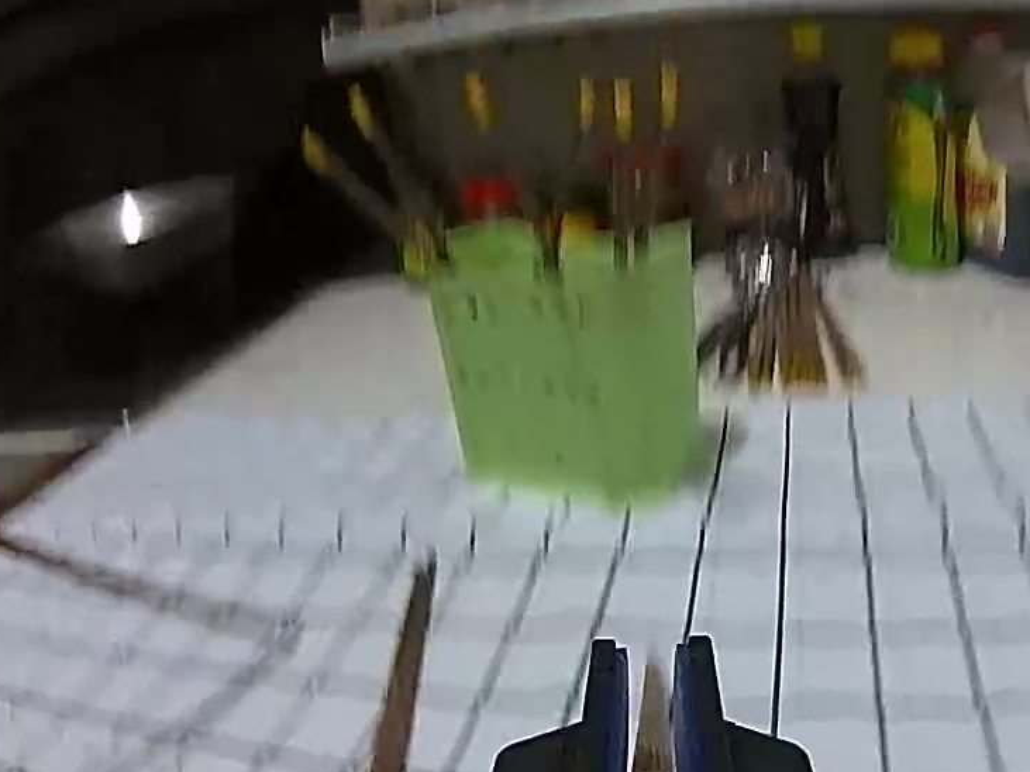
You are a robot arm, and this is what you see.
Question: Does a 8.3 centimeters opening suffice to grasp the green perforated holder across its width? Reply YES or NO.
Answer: NO.

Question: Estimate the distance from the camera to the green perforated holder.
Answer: Approximately 43.8 centimeters.

